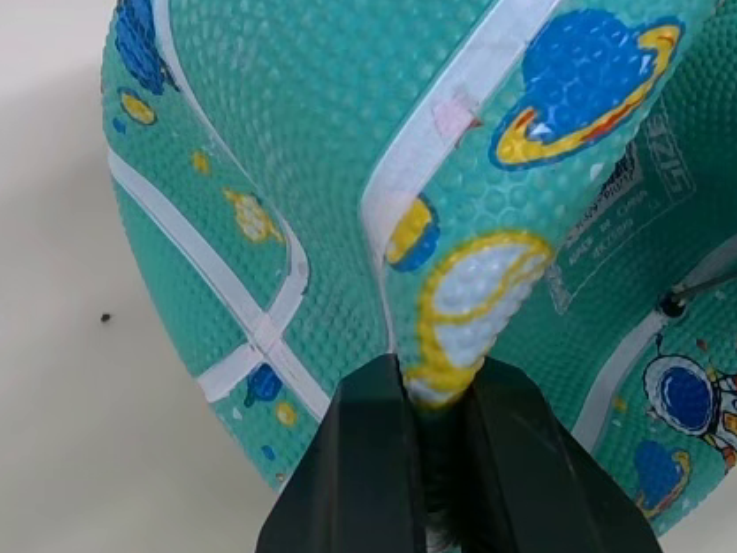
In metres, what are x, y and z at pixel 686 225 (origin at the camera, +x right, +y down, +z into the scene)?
(0.075, -0.012, 0.167)

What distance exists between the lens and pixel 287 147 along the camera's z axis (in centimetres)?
9.4

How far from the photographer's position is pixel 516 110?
0.248ft

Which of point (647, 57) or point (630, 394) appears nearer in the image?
point (647, 57)

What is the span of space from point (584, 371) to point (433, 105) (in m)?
0.093

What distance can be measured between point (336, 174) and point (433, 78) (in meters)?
0.016

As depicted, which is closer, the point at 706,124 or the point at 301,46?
the point at 301,46

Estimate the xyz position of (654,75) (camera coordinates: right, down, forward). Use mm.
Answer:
(31, -22, 77)

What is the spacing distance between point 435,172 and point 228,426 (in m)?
0.083

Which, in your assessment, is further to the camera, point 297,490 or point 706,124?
point 706,124

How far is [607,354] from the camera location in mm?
157

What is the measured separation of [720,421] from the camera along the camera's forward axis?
0.154 metres

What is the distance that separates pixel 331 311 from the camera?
112 millimetres

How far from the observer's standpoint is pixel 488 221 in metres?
0.074

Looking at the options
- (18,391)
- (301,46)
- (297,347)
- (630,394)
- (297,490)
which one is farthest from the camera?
(18,391)

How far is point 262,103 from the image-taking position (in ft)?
0.318

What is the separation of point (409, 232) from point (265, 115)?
33 millimetres

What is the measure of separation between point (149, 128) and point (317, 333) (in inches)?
2.02

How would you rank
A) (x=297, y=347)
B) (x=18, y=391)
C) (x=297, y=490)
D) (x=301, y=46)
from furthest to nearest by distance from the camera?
(x=18, y=391) → (x=297, y=347) → (x=301, y=46) → (x=297, y=490)

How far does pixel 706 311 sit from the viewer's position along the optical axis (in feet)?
0.531

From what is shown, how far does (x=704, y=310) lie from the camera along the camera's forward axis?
16.2 cm

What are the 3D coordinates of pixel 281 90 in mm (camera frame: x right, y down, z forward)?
(-12, -25, 93)
